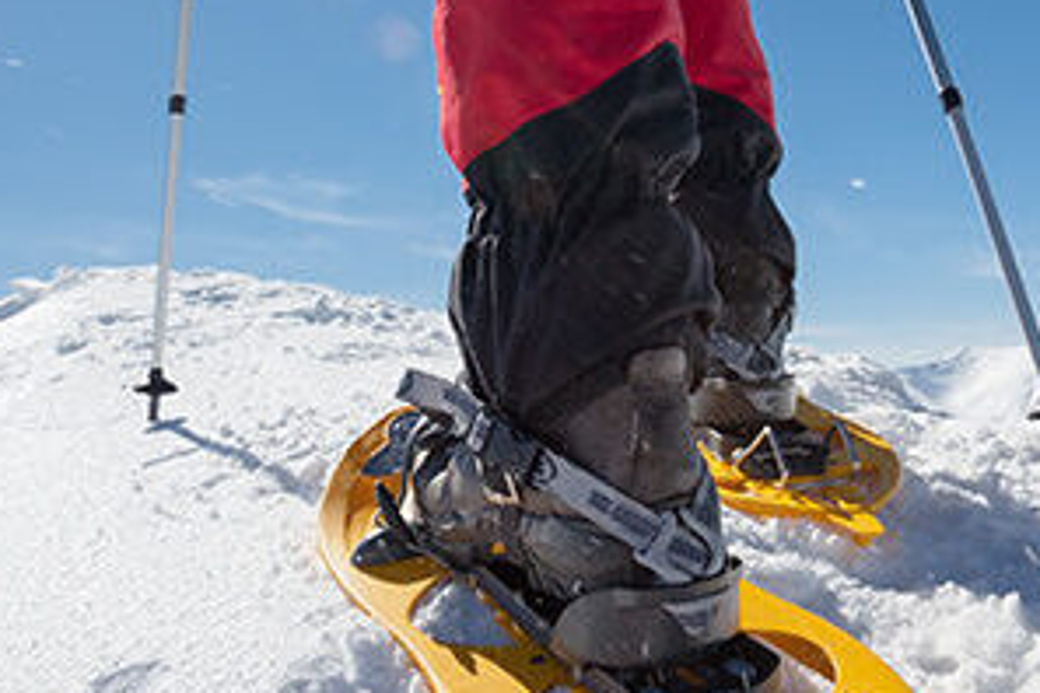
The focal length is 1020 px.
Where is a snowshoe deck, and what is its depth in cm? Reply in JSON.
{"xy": [817, 491], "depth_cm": 98.7}
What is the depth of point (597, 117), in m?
0.57
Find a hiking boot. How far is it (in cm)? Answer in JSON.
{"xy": [576, 544], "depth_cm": 60.4}
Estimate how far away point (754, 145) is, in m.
1.05
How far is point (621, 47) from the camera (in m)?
0.58
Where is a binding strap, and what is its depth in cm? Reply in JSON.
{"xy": [576, 484], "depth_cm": 59.3}
